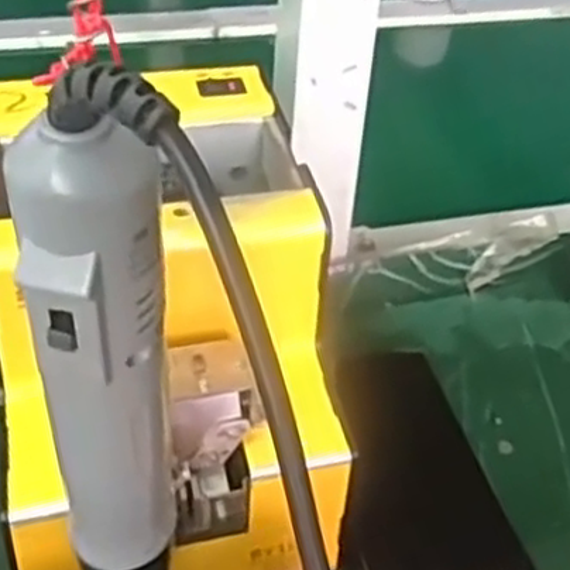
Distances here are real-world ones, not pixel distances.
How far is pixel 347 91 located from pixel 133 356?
0.273 meters

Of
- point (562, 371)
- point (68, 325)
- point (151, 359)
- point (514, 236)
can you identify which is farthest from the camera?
point (514, 236)

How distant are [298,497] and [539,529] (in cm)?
26.9

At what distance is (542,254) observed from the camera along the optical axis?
1.840ft

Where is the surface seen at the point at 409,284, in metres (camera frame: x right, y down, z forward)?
(0.072, 0.000, 0.546)

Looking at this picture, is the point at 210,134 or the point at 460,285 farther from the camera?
the point at 460,285

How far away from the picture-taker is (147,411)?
259 millimetres

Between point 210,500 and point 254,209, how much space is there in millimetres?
108

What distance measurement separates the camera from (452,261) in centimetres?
55.7

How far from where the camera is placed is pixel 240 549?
0.386m

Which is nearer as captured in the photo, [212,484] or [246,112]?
[212,484]

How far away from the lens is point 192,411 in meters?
0.356

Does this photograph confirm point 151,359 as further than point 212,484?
No

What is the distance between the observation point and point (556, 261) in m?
0.568

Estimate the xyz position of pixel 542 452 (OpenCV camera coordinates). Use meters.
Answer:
(0.125, 0.081, 0.466)

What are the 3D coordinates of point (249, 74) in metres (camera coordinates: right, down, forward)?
(-0.017, -0.096, 0.430)

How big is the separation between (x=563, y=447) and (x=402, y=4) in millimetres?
545

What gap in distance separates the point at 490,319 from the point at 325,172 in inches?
5.02

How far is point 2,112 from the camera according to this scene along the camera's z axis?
0.404m

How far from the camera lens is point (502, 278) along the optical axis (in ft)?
1.820

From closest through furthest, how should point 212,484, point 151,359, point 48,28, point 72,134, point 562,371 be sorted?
point 72,134, point 151,359, point 212,484, point 562,371, point 48,28

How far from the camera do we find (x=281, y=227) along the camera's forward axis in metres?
0.361

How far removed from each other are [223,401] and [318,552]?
6.47 inches
